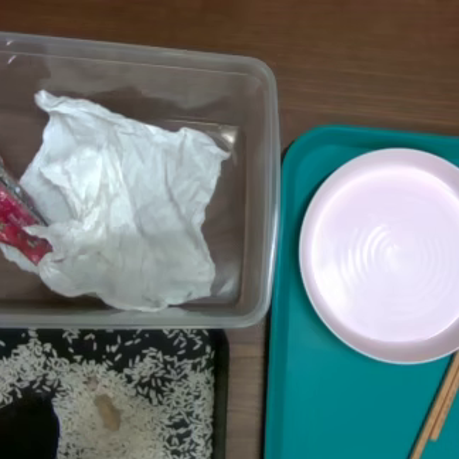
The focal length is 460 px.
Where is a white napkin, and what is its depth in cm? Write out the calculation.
Pixel: (118, 179)
Opposite edges: (22, 185), (199, 227)
Size in the image = sqrt((199 - 22)^2 + (227 - 185)^2) = 182 px
True size ≈ 14.6 cm
Distance from the camera = focal length * true size / size in the image = 460 * 14.6 / 182 = 36.9 cm
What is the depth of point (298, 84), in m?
0.426
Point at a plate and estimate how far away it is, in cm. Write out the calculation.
Pixel: (401, 247)
Opposite edges: (401, 149), (401, 363)
Size in the image = 363 - 149 = 214 px
True size ≈ 18.8 cm
Distance from the camera = focal length * true size / size in the image = 460 * 18.8 / 214 = 40.4 cm
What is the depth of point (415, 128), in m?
0.439
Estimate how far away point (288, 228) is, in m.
0.408
